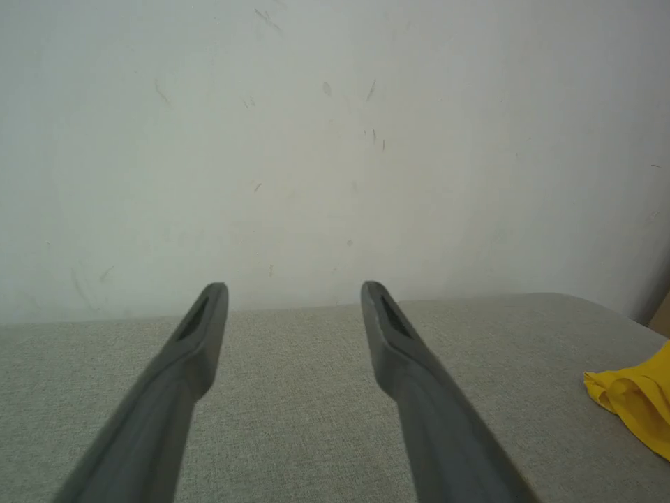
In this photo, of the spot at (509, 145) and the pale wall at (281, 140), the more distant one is the spot at (509, 145).
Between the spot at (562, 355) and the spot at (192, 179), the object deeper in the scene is the spot at (192, 179).
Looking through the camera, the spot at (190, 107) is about 39.6 cm away.
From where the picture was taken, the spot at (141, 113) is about 38.1 cm away.
